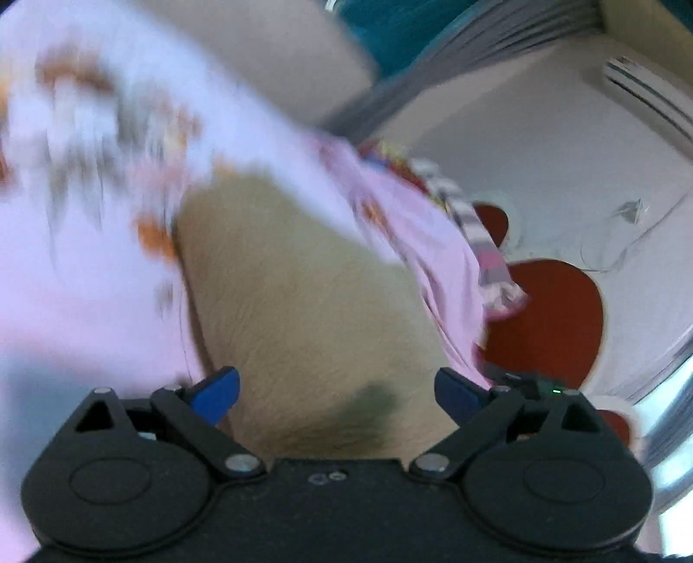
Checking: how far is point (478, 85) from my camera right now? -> about 1542mm
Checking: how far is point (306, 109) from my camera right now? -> about 1467mm
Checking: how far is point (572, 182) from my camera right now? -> about 1151mm
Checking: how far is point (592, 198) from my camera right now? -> about 1072mm
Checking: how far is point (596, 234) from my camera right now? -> about 1029mm
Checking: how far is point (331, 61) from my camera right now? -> about 1294mm
